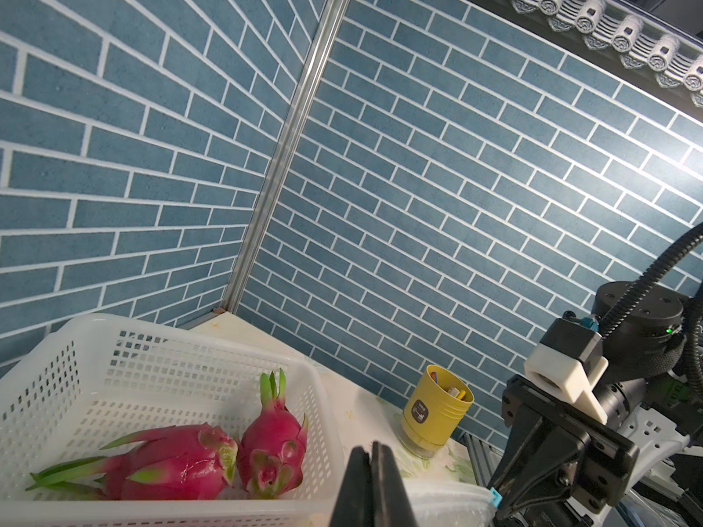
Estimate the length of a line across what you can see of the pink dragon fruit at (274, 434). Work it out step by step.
True size ≈ 8.0 cm
Edges: (245, 431), (306, 438)
Apparent size = sqrt((306 - 245)^2 + (438 - 431)^2) = 61 px
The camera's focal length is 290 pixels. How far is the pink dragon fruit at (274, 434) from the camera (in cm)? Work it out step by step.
Depth = focal length * true size / apparent size = 290 * 8.0 / 61 = 38.0 cm
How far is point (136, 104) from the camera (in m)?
0.354
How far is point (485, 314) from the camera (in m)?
0.717
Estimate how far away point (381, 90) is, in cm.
64.9
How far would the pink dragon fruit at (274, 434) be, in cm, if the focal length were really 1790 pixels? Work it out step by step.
Depth = focal length * true size / apparent size = 1790 * 8.0 / 61 = 234.8 cm
